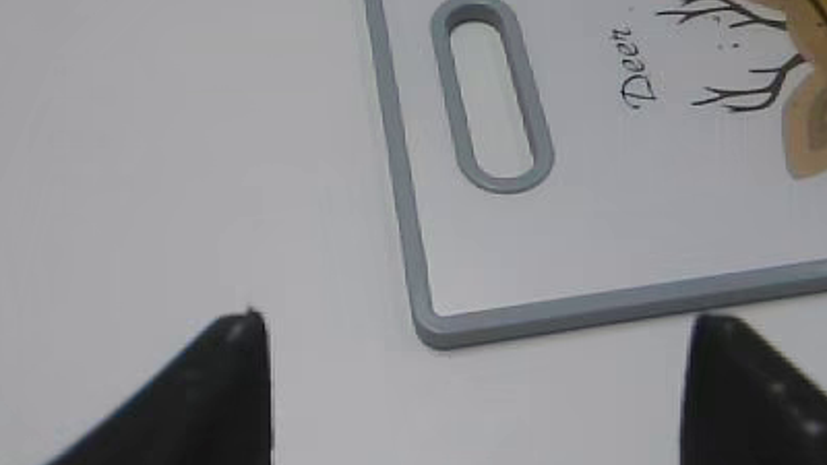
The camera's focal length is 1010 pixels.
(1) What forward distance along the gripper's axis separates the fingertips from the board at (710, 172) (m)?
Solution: 0.27
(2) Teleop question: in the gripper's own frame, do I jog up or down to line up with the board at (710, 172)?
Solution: down
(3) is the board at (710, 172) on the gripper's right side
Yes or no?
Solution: yes
